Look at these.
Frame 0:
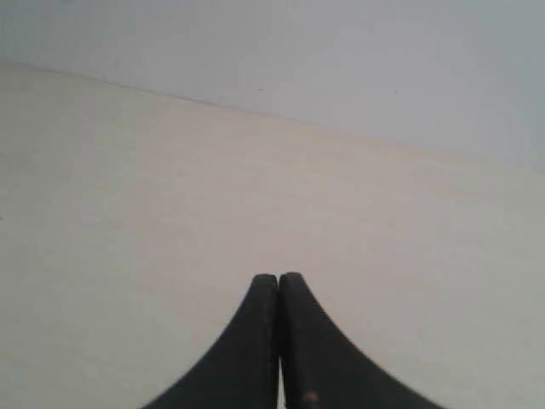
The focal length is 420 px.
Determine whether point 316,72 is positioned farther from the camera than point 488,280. Yes
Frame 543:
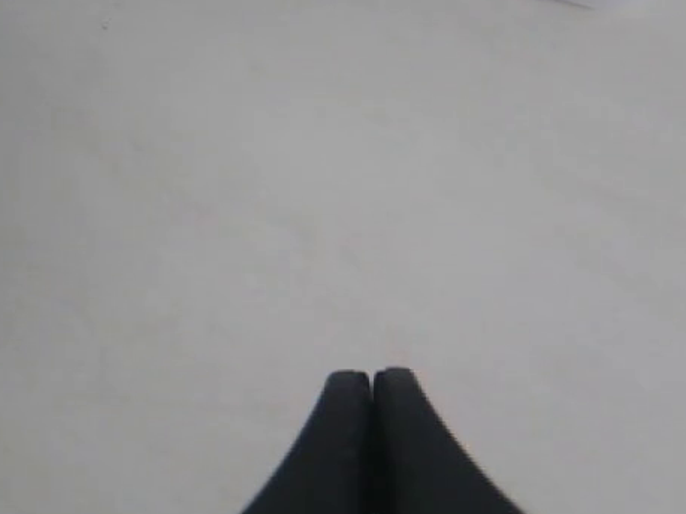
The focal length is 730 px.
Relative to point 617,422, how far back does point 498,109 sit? 5.0 cm
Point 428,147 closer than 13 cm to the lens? No
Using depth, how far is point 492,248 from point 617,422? 8.1 cm
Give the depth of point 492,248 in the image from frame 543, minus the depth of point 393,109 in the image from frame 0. -34.3 cm
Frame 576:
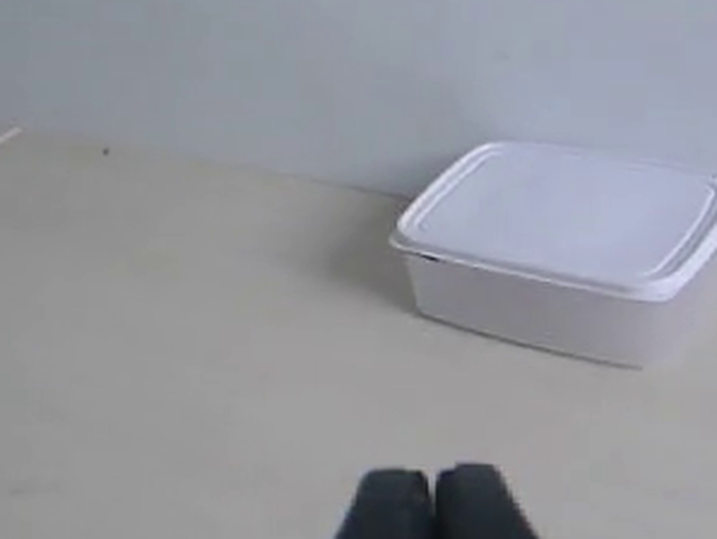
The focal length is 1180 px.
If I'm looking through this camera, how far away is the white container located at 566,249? 66.4 cm
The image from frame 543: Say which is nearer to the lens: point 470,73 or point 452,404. Point 452,404
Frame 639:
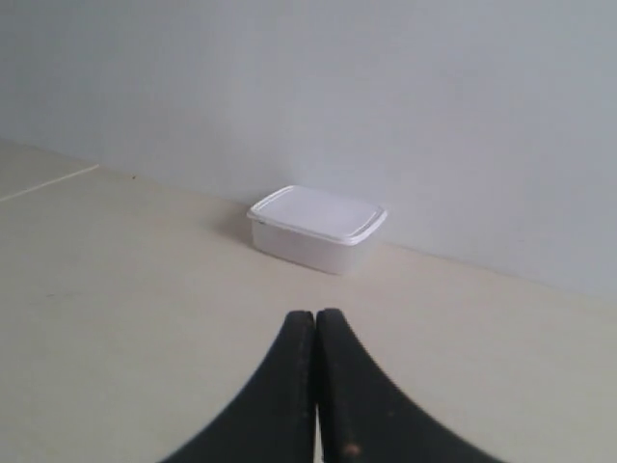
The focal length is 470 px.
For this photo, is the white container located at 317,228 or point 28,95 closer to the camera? The white container located at 317,228
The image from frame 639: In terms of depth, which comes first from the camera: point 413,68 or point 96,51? Point 413,68
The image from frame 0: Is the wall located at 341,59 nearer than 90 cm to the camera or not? Yes
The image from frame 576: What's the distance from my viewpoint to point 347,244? 83.3 cm
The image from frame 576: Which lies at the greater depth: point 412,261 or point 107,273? Point 107,273
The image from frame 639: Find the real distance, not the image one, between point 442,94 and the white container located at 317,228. 24.0 cm
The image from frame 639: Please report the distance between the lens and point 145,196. 90.4 cm
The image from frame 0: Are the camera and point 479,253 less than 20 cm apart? No
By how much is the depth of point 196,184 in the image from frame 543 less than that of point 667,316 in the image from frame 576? 29.6 cm
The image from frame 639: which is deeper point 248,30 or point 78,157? Point 78,157
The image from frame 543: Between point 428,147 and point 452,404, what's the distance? 11.2 cm
